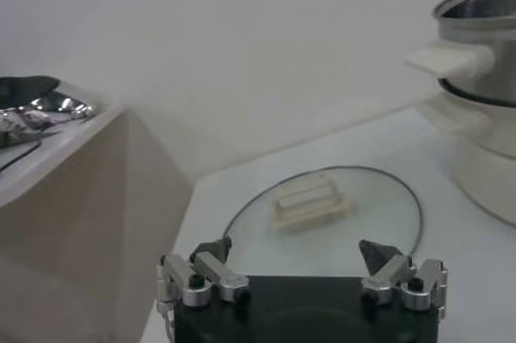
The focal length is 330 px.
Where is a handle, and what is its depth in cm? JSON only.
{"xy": [449, 60], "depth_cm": 28.7}
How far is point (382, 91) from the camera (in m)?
0.67
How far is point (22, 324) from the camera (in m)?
0.91
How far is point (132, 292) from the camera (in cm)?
88.6
